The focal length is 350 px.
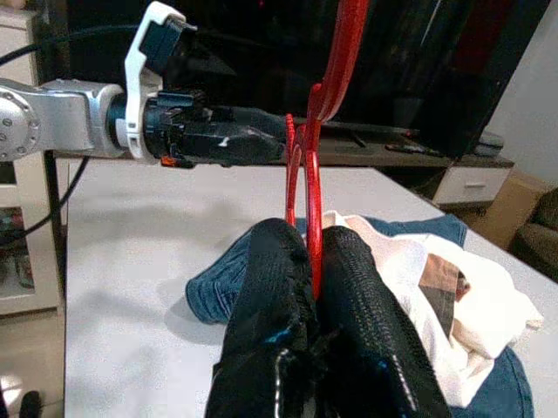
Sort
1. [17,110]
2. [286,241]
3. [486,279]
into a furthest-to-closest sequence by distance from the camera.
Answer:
[486,279]
[17,110]
[286,241]

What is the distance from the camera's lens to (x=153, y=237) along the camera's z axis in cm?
45.1

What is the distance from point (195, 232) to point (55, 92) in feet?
0.821

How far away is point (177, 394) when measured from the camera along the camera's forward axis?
280mm

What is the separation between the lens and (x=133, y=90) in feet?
0.874

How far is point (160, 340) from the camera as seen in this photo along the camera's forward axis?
320mm

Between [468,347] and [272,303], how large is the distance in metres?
0.337

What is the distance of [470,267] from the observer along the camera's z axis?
1.329ft

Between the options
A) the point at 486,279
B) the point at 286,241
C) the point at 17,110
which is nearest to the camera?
the point at 286,241

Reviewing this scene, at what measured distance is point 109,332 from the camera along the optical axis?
12.43 inches

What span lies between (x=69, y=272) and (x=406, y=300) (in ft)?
1.102

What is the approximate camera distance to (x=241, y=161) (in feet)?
0.870

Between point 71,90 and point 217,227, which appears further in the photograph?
point 217,227

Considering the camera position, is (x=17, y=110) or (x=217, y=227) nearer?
(x=17, y=110)

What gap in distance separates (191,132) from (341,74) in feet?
0.702

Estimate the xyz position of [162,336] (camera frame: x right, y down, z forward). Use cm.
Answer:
(-10.6, 11.9, 32.3)

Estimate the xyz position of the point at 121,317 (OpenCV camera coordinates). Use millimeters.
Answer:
(-148, 105, 332)

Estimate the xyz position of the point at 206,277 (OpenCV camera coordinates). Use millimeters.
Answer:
(-72, 71, 352)

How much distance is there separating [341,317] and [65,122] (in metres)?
0.282

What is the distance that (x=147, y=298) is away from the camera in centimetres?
36.0

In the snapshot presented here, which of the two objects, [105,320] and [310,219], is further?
[105,320]

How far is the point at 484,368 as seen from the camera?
0.320 meters

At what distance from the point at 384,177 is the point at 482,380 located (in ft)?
1.885
